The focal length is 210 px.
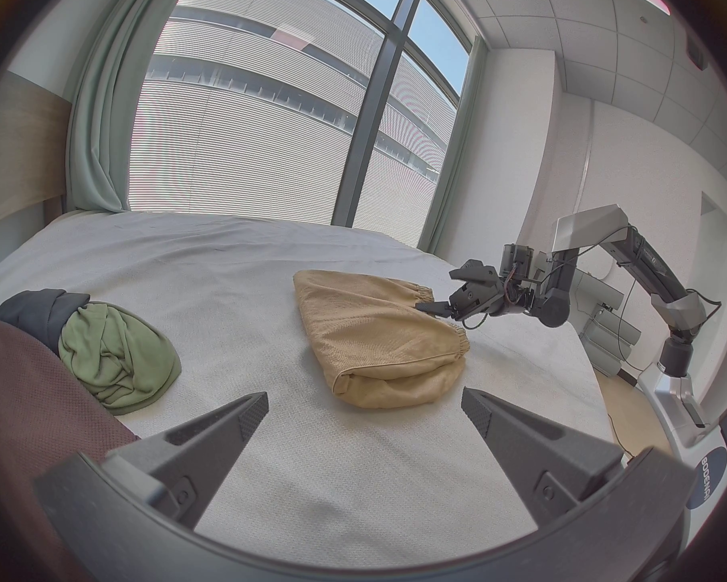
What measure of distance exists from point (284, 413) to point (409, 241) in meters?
1.98

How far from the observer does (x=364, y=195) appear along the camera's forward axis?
145.7cm

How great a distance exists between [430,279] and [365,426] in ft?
1.98

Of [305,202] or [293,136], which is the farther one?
[305,202]

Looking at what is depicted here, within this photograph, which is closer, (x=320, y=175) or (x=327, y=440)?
(x=327, y=440)

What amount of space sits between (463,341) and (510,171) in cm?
207.0

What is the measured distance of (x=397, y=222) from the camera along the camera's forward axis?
1782 millimetres

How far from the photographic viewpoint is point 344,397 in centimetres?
16.7

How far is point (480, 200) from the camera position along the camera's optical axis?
1.73 meters

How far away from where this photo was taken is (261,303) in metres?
0.29

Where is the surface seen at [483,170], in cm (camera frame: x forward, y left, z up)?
(165.6, -115.2, 115.5)

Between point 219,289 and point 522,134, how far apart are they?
2.48 metres

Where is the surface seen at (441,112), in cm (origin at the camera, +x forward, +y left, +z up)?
(147.4, -71.9, 164.1)

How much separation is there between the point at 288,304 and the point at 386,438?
0.23 meters

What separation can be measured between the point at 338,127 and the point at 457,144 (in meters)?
1.20

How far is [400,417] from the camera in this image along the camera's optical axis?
18.7 centimetres

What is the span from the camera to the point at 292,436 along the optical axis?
0.14m

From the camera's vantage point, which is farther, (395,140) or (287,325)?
(395,140)

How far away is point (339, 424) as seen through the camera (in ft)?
0.54

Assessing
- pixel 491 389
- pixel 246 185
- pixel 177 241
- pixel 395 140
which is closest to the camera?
pixel 491 389

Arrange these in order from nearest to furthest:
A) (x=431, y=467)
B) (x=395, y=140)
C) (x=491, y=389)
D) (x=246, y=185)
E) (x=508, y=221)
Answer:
1. (x=431, y=467)
2. (x=491, y=389)
3. (x=246, y=185)
4. (x=395, y=140)
5. (x=508, y=221)

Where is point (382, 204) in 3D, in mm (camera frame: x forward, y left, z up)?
(1594, -154, 694)

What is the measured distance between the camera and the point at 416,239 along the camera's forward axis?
202.8 cm
